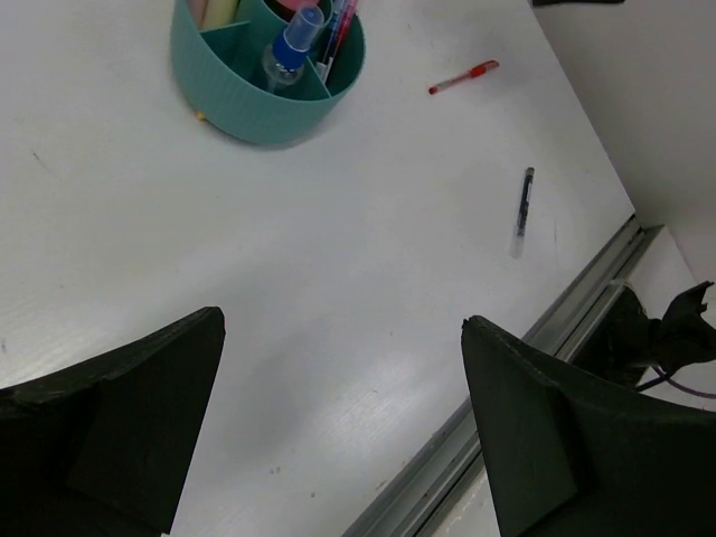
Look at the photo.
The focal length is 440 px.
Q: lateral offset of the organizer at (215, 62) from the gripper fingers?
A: left 9.6 cm
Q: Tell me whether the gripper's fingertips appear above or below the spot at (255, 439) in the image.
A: above
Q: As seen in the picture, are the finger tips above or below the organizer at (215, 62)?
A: below
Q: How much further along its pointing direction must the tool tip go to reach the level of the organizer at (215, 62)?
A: 22.6 cm
